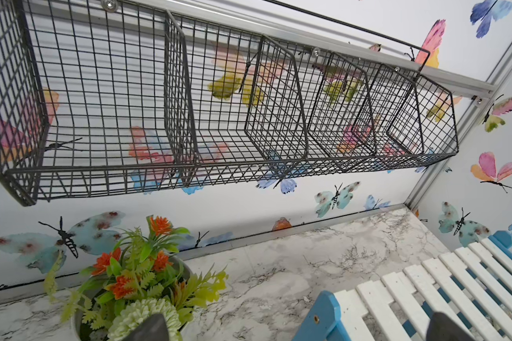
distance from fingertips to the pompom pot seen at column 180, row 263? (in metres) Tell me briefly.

The pompom pot seen at column 180, row 263 lies roughly 0.305 m from the fingertips.

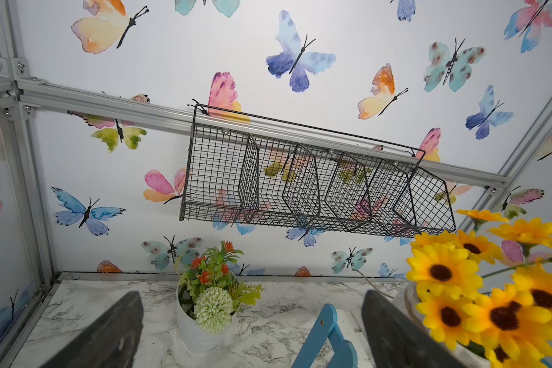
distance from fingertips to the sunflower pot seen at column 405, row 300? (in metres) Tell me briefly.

The sunflower pot seen at column 405, row 300 lies roughly 0.217 m from the fingertips.

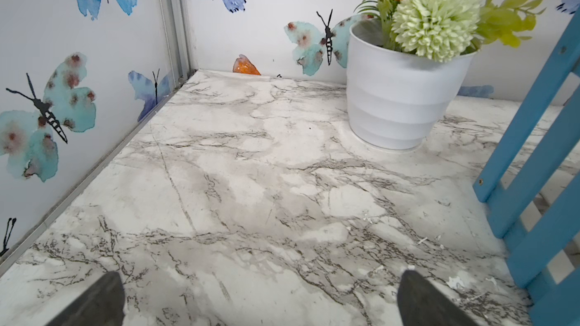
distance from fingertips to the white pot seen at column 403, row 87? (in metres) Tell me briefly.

The white pot seen at column 403, row 87 lies roughly 0.243 m from the fingertips.

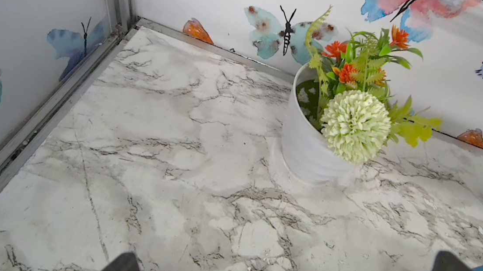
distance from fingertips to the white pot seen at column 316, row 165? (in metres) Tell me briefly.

The white pot seen at column 316, row 165 lies roughly 0.258 m from the fingertips.

